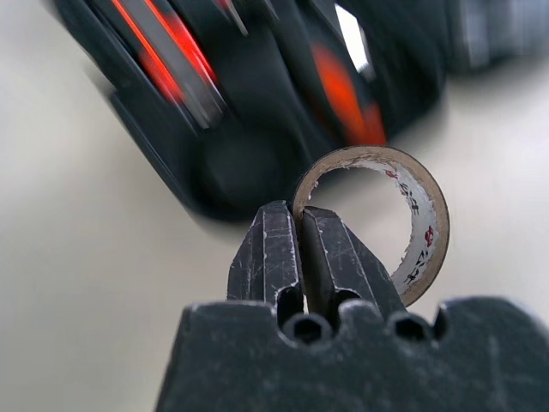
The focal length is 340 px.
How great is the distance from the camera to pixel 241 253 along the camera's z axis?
7.5 centimetres

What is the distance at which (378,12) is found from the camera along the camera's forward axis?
0.503 ft

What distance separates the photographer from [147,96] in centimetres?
15.1

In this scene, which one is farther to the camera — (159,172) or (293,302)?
(159,172)

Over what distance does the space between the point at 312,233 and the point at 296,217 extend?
0.039 feet

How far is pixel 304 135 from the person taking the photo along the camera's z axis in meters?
0.15

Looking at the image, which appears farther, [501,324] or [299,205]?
[299,205]

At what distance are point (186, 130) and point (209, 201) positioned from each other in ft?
0.11

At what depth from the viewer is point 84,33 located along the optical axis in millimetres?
154

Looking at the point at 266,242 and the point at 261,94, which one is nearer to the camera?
the point at 266,242

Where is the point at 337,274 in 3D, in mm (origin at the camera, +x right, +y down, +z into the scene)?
(13, 13, 65)

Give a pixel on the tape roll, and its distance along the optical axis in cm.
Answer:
[415, 215], 11.1 cm

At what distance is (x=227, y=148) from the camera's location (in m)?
0.16

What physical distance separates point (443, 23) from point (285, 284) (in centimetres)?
16.1

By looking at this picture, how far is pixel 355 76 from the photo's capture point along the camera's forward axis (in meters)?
0.15

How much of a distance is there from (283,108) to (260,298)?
109 mm

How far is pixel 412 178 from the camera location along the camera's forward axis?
0.10 metres

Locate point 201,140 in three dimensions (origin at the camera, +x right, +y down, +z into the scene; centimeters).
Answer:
(-3.2, -3.0, 15.4)
